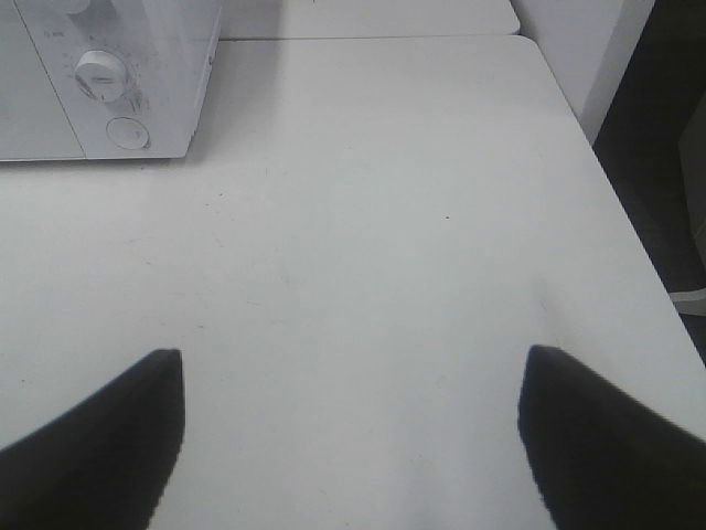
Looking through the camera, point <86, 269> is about 454 mm away.
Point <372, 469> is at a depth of 348 mm.
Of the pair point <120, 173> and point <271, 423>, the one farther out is point <120, 173>.
